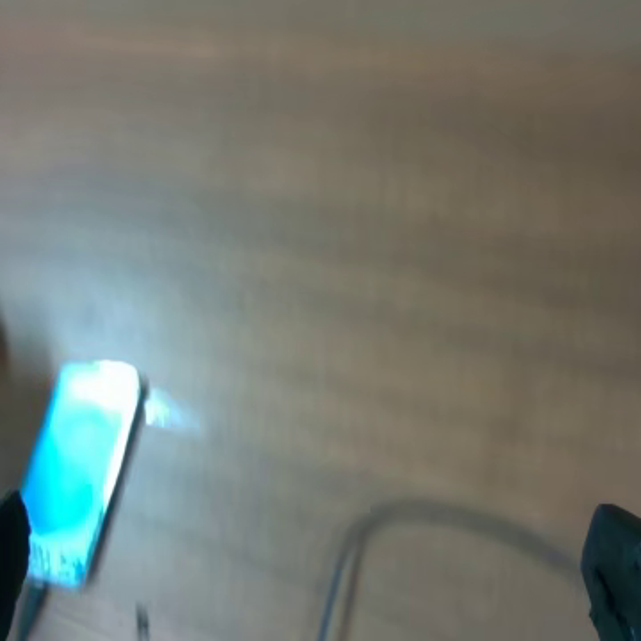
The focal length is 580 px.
For this image, determine the depth of the phone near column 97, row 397.
0.431 m.
From the wrist camera, does the phone show up left or right of the gripper?
Left.
